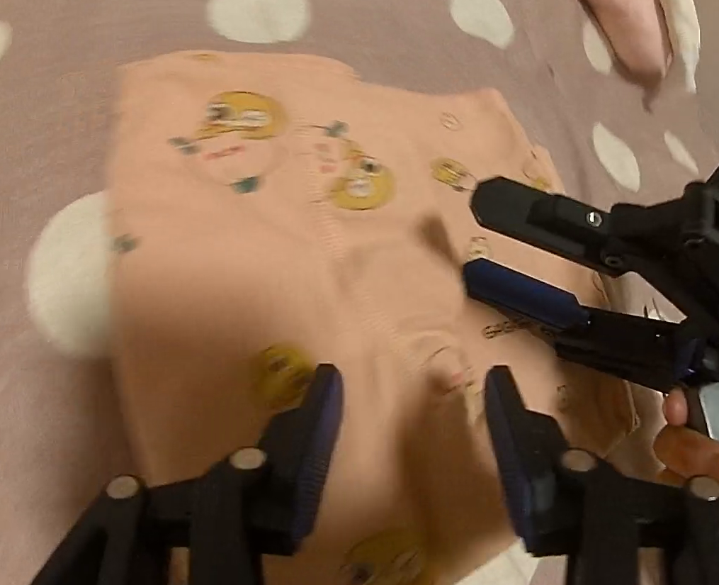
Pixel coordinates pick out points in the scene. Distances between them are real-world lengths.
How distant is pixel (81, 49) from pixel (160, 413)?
~19.9 centimeters
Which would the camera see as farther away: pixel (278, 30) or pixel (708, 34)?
pixel (708, 34)
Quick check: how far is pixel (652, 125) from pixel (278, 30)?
~43.6 centimeters
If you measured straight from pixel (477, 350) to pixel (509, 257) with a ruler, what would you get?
~5.7 centimeters
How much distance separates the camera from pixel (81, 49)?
~17.8 centimeters
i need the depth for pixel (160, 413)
~12.9 centimeters
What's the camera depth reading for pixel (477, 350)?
~17.8 centimeters
